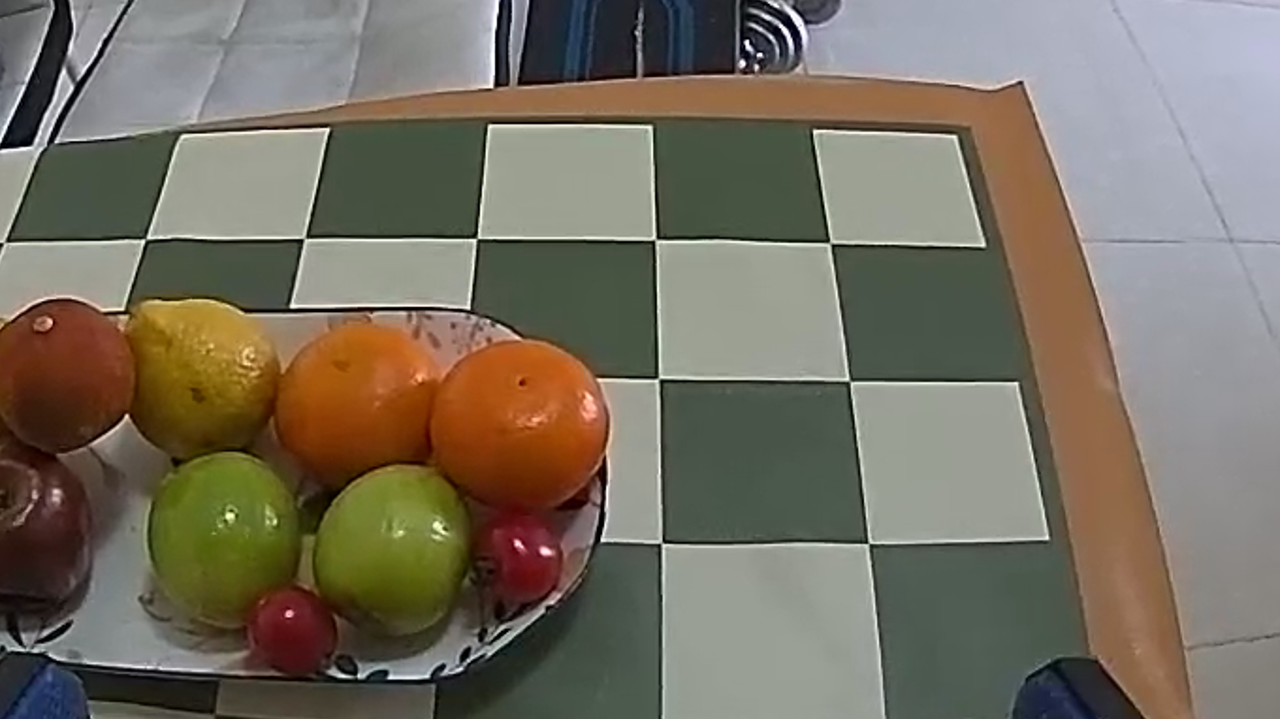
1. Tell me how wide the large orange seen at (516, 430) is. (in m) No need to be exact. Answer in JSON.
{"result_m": 0.06}
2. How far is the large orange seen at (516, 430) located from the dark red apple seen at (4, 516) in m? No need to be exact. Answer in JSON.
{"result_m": 0.19}
